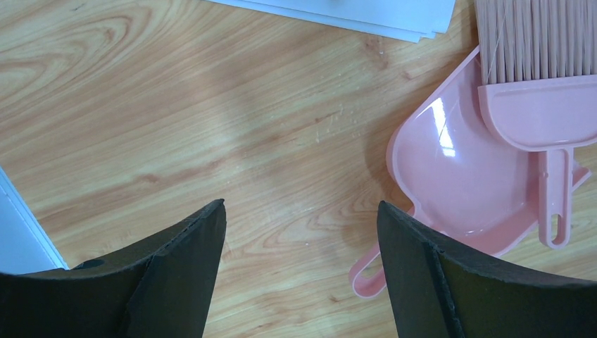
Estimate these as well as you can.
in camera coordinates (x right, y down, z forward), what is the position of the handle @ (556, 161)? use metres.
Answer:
[0.194, -0.008, 0.231]
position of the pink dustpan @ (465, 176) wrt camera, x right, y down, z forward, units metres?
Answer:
[0.136, 0.004, 0.255]
